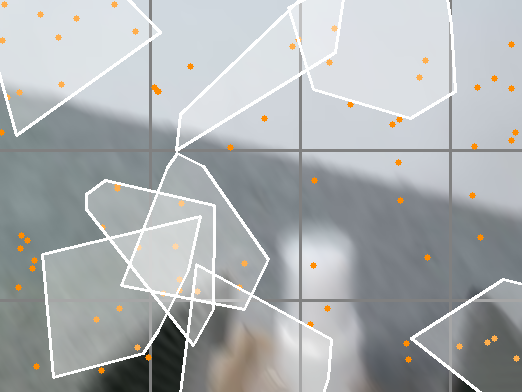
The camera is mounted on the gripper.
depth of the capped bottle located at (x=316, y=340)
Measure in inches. 4.5
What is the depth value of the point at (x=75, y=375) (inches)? 9.3
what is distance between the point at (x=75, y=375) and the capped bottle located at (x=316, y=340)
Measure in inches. 6.8
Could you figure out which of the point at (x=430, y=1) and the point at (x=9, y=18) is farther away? point at (x=9, y=18)
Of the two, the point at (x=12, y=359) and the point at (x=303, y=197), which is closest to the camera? point at (x=12, y=359)
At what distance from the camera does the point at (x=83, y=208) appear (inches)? 12.5
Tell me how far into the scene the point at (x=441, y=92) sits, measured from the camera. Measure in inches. 11.5
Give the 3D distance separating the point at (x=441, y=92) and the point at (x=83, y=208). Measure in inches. 10.0
